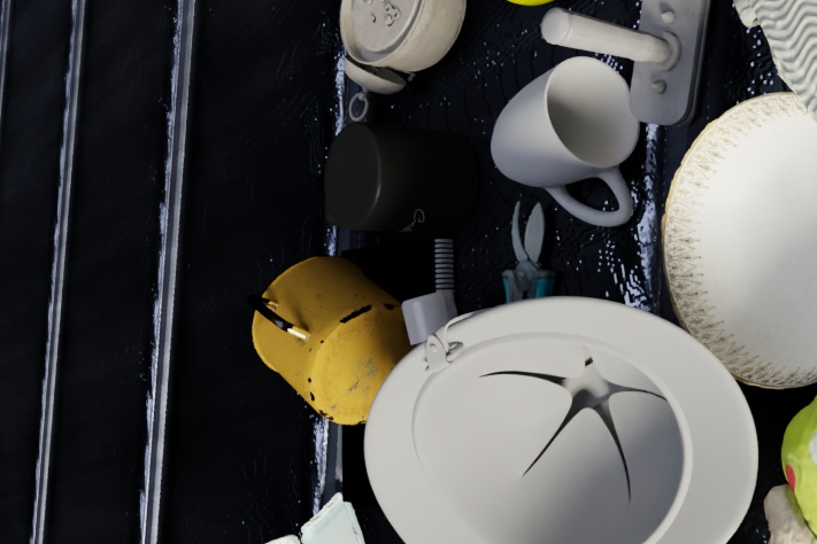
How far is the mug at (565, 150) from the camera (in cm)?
67.8
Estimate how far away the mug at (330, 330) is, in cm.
77.9
